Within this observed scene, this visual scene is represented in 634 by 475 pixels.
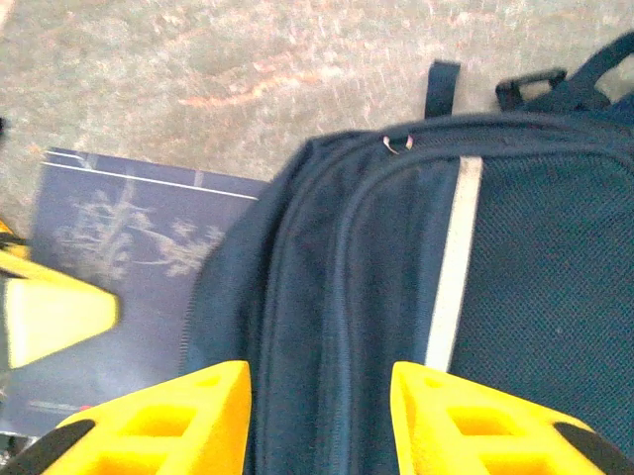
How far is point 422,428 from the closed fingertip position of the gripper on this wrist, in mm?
31

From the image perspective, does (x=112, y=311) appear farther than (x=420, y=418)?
Yes

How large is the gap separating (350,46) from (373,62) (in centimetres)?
3.4

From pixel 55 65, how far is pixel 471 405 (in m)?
0.644

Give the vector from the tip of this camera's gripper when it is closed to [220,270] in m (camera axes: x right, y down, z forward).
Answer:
(-0.043, -0.020, 0.070)

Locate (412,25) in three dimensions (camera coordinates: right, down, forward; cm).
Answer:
(9.3, -21.3, 39.1)

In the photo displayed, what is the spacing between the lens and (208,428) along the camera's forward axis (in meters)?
0.062

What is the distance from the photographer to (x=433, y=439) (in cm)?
6.3

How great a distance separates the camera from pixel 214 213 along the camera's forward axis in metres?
0.180

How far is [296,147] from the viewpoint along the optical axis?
39.8 centimetres

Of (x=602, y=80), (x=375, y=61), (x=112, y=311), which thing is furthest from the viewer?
(x=375, y=61)

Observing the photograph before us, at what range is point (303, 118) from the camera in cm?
40.3

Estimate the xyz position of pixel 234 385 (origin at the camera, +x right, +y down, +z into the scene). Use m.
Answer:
(-0.017, 0.030, 0.077)

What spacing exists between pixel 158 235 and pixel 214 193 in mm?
32

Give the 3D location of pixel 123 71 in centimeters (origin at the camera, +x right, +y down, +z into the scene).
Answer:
(-24.9, -20.5, 48.3)

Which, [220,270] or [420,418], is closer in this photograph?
[420,418]

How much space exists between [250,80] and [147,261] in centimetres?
31.1

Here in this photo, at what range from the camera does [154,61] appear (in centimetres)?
47.2

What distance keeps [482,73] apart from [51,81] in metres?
0.539

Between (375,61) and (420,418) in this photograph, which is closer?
(420,418)

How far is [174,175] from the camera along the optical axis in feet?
0.594

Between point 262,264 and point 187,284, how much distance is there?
39 millimetres

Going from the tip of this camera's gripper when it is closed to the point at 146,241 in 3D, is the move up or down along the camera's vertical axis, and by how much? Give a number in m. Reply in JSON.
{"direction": "up", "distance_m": 0.032}

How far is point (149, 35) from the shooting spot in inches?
19.05

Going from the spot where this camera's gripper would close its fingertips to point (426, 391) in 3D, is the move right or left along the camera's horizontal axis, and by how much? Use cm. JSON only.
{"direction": "right", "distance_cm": 2.0}

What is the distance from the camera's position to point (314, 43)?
417 mm

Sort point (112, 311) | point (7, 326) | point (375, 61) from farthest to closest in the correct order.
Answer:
point (375, 61)
point (112, 311)
point (7, 326)
